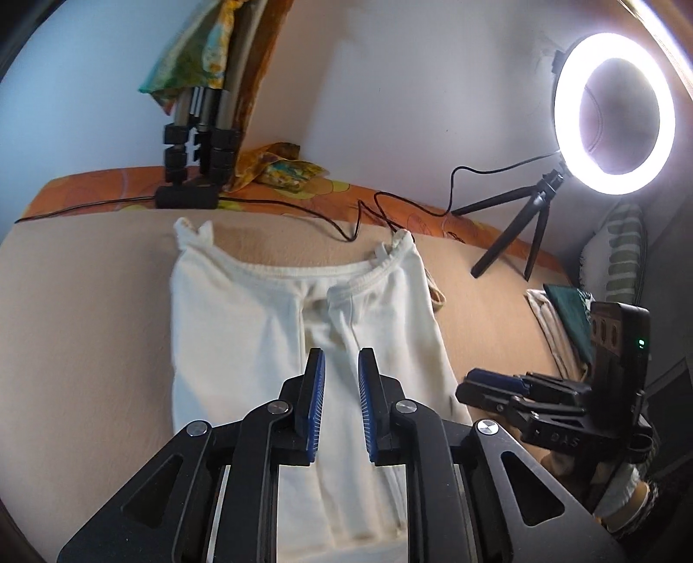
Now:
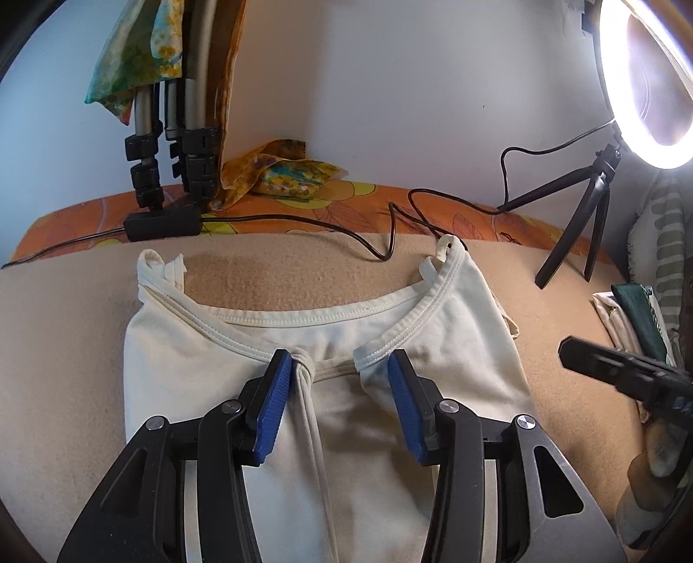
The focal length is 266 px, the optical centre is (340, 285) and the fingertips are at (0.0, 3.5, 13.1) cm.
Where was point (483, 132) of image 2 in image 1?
[440, 152]
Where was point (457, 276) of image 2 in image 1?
[402, 258]
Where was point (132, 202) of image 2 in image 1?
[152, 176]
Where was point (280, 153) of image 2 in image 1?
[279, 152]
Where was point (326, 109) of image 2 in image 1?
[320, 123]
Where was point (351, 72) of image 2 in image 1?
[344, 97]
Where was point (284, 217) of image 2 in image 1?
[279, 203]
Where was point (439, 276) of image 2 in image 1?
[389, 256]
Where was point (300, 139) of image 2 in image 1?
[296, 143]
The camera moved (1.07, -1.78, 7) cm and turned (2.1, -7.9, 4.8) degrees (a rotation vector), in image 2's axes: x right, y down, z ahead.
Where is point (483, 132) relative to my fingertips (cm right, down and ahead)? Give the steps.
In image 1: (440, 152)
Lens distortion: too large to triangulate
Estimated depth ≈ 21.3 cm
Right of the camera ≈ 14.9 cm
Down from the camera ≈ -16.0 cm
Offset = (right, down, depth) − fingertips = (14.9, -16.0, 21.3) − (0.0, 3.5, 13.1) = (14.9, -19.5, 8.2) cm
If I closed now, would that point be between the fingertips? no
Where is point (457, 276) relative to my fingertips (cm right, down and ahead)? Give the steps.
In image 1: (402, 258)
Lens distortion: too large to triangulate
Estimated depth ≈ 15.5 cm
Right of the camera ≈ 7.3 cm
Down from the camera ≈ -0.6 cm
Offset = (right, down, depth) − fingertips = (7.3, -0.6, 15.5) − (0.0, 3.5, 13.1) = (7.3, -4.1, 2.4) cm
If I closed now, would that point be between the fingertips? no
